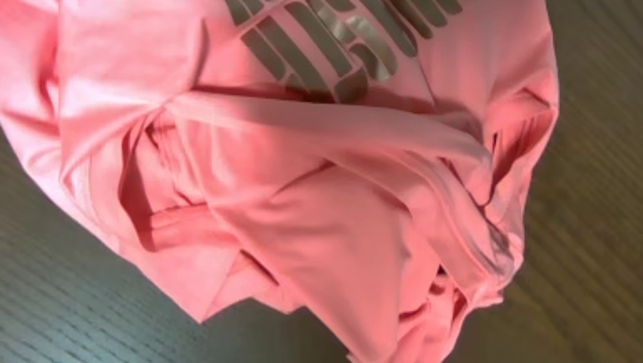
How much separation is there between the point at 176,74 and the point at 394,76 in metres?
0.108

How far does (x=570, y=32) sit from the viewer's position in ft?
1.122

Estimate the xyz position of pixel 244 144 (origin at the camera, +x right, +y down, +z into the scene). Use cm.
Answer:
(-3.7, -1.8, 27.8)

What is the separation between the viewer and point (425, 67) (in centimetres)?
28.9

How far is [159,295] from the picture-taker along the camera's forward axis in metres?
0.291

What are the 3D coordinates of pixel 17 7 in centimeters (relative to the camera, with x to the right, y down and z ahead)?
(-13.6, -7.8, 26.4)

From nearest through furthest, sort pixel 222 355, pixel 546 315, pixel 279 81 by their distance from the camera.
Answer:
pixel 279 81 → pixel 222 355 → pixel 546 315

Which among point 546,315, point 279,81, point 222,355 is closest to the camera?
point 279,81

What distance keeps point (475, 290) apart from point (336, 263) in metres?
0.073

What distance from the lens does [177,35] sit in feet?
0.816

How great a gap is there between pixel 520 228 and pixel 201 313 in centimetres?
18.6

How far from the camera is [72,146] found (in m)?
0.258

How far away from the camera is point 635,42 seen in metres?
0.350

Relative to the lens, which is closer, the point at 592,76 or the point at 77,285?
the point at 77,285

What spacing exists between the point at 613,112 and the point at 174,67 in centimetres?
27.4

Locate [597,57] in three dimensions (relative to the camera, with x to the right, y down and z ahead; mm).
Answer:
(181, -82, 345)

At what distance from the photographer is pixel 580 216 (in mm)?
336

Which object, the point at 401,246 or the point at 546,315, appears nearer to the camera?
the point at 401,246

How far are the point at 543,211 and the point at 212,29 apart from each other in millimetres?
222

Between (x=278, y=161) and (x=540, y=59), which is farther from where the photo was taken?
(x=540, y=59)

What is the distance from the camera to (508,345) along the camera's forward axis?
0.323m

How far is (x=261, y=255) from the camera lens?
0.896 feet

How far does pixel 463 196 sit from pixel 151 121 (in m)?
0.157
